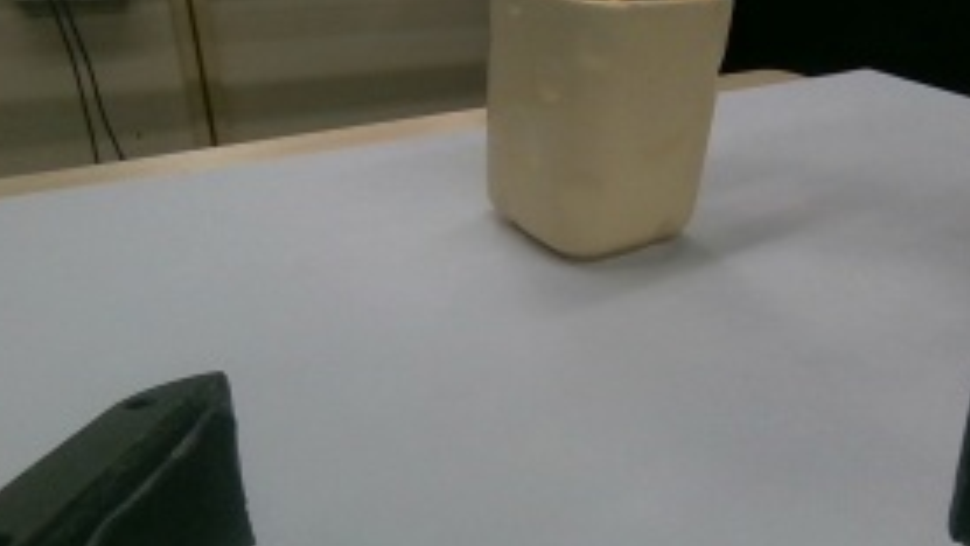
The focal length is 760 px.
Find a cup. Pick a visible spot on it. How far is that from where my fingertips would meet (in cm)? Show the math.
Where the fingertips would meet: at (591, 394), depth ≈ 11.2 cm
Cup: at (600, 85), depth ≈ 28.8 cm
Forward = object depth − fingertip depth = 28.8 − 11.2 = 17.6 cm
Right of the fingertips ≈ 2.0 cm
Down from the fingertips ≈ -10.7 cm
Straight-line distance = √(forward² + right² + down²) = √(17.6² + 2.0² + (-10.7)²) = 20.7 cm
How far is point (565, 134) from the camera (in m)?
0.303
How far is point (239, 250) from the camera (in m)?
0.332
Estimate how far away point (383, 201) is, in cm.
38.5
